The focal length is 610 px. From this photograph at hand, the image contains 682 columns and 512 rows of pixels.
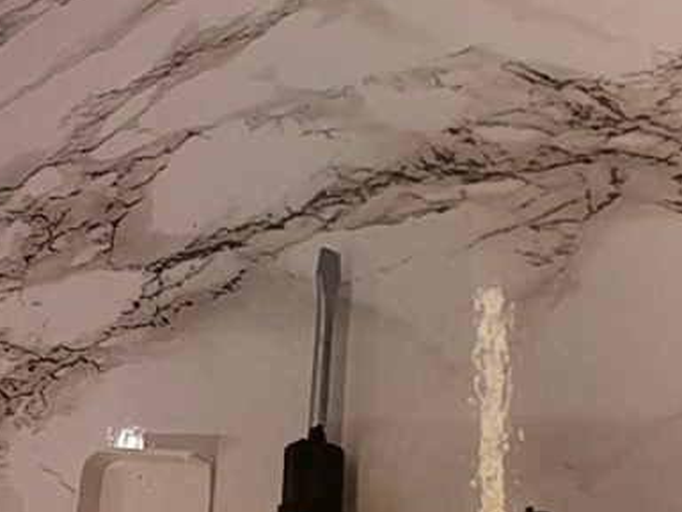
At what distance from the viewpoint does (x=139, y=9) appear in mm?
265

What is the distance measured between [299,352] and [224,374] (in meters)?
0.021

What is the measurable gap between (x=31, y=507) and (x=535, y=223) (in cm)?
16.5

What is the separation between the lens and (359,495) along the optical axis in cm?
13.2

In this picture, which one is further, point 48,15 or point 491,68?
point 48,15

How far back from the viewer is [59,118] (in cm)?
24.2

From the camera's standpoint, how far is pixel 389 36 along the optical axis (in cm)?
20.0

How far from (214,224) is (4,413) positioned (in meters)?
0.094

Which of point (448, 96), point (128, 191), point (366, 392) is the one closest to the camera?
point (366, 392)

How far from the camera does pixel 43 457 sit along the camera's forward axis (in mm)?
164

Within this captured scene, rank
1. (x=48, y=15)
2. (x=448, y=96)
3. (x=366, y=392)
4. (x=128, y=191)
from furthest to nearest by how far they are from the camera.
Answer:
1. (x=48, y=15)
2. (x=128, y=191)
3. (x=448, y=96)
4. (x=366, y=392)

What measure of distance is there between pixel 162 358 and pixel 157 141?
3.30 inches

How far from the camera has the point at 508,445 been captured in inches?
4.99

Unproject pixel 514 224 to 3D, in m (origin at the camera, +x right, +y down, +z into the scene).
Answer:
(0.044, -0.008, 0.151)

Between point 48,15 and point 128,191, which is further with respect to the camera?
point 48,15

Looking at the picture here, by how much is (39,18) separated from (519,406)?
31.9 cm

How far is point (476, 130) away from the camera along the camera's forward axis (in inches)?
6.67

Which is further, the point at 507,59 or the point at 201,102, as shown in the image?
the point at 201,102

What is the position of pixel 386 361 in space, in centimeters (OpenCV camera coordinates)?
(1.1, 2.5, 14.5)

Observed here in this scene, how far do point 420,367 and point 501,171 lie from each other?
58 mm

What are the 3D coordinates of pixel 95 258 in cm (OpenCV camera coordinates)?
(-8.2, 0.1, 19.3)

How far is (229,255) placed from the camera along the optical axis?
17.5 centimetres

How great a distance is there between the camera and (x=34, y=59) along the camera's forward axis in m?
0.278
